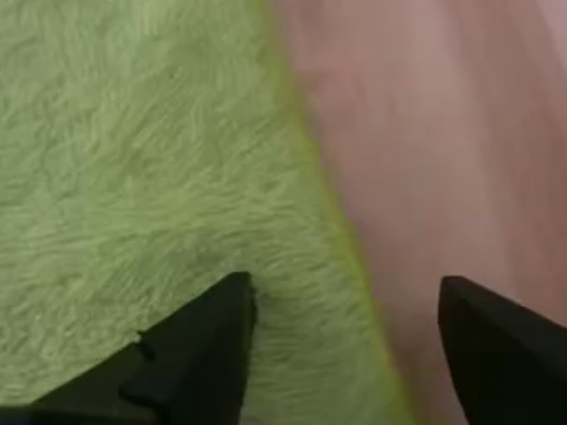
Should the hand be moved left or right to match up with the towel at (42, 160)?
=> left
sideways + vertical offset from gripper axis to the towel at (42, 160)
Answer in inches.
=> 2.4 inches to the left / 1.1 inches up
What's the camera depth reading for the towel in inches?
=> 4.2 inches
